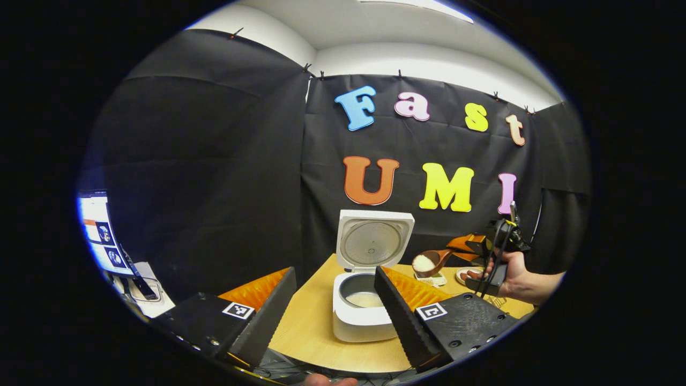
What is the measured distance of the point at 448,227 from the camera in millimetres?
838

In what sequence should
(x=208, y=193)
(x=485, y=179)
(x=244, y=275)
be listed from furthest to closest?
(x=485, y=179), (x=244, y=275), (x=208, y=193)

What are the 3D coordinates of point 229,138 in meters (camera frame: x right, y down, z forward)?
(-0.470, -0.274, 0.567)

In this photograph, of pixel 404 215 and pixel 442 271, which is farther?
pixel 442 271

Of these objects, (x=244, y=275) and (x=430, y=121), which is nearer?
(x=244, y=275)

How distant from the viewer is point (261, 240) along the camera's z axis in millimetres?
761

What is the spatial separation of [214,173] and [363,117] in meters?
0.866

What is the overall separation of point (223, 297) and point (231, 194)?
67.6cm

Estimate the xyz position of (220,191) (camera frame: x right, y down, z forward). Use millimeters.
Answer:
(-495, -20, 572)

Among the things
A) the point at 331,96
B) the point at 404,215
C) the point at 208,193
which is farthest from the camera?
the point at 331,96

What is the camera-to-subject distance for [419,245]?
87.0cm

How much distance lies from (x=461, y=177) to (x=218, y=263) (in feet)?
4.408

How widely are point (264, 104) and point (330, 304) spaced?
1022 millimetres

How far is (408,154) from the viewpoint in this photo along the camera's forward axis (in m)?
0.888

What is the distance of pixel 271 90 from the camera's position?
679mm

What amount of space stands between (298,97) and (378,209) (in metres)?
0.905

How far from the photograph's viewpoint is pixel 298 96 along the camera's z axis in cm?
85.6

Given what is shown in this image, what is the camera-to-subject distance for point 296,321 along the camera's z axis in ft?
1.203

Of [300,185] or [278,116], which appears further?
[300,185]

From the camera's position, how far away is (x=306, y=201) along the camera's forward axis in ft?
3.272

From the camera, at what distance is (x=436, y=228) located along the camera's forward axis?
33.61 inches

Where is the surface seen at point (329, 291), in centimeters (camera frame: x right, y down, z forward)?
(-4.5, 41.4, 55.5)

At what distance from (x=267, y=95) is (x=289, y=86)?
191 mm
